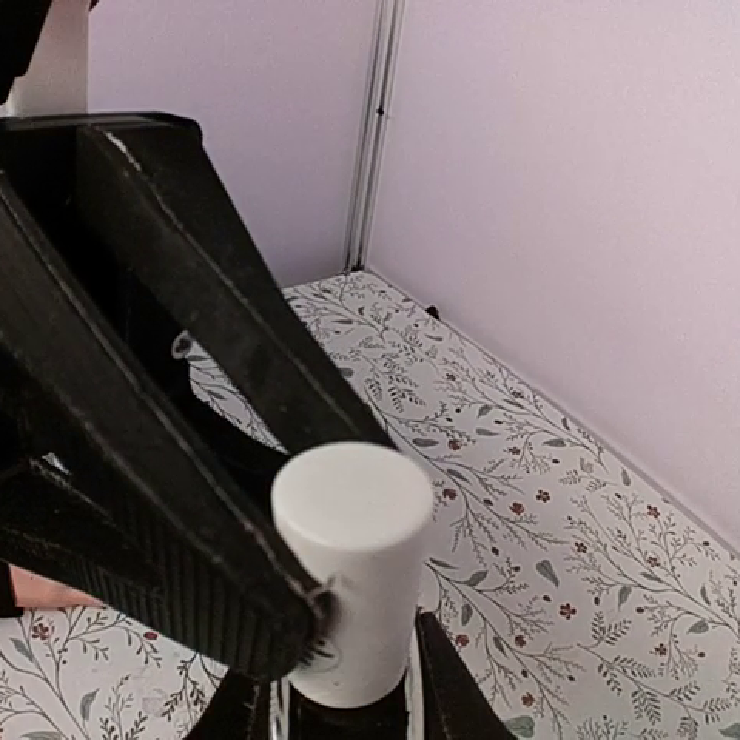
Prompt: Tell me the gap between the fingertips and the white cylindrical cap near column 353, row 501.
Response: 0.060 m.

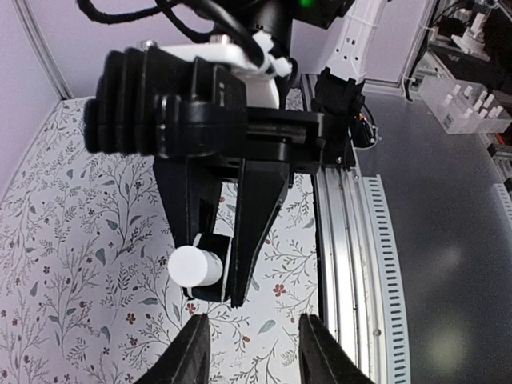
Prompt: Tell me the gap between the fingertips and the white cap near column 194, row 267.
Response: 0.032 m.

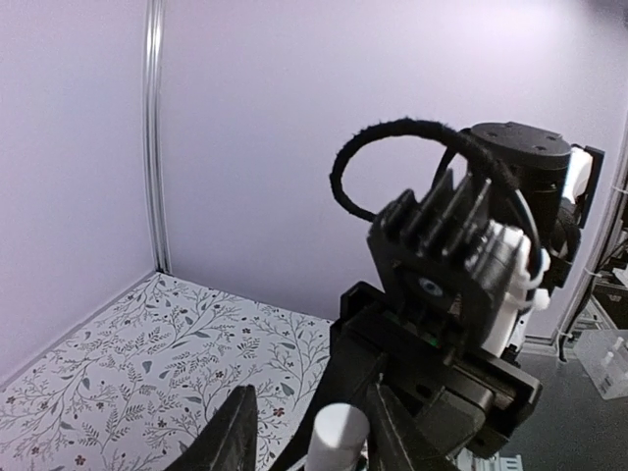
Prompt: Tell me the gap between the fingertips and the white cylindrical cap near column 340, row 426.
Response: 0.015 m.

